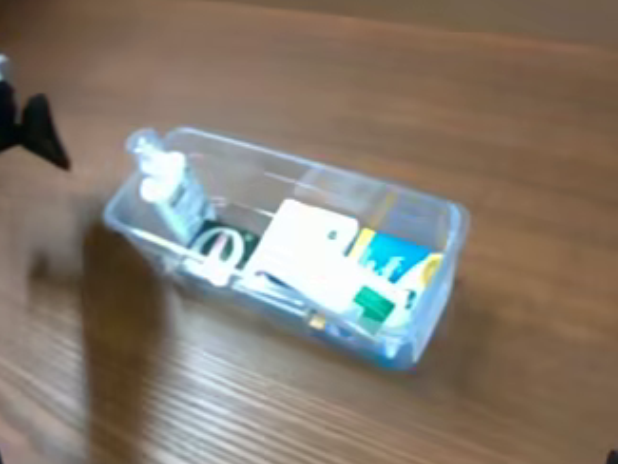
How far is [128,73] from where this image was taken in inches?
34.44

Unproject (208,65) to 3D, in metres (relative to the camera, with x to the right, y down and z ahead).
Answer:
(-0.137, -0.226, 0.849)

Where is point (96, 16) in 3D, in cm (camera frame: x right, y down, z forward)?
(-33.4, -33.9, 98.2)

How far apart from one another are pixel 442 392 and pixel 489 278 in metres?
0.12

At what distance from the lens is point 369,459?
495 mm

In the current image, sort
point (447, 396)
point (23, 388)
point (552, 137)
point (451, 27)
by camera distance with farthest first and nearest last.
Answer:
point (451, 27) > point (552, 137) > point (23, 388) > point (447, 396)

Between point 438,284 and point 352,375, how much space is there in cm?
12.3

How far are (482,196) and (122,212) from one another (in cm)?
35.9

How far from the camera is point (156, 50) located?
89.3cm

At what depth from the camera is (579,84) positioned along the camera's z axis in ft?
2.29

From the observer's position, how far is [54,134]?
599mm

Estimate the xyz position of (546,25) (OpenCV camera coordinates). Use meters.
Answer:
(0.282, -0.244, 0.731)

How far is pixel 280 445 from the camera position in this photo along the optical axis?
51.6 cm

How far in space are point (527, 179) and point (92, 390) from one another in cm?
47.9

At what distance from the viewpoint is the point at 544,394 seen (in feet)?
1.64

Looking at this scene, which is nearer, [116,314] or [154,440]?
[154,440]

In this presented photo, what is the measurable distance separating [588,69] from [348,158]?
11.72 inches

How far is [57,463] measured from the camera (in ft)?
1.79

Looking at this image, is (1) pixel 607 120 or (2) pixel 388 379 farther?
(1) pixel 607 120

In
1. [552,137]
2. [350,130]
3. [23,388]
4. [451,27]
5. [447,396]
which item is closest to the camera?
[447,396]

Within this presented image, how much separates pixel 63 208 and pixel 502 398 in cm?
53.5

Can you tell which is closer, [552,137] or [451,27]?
[552,137]

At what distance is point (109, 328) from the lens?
62.0 centimetres
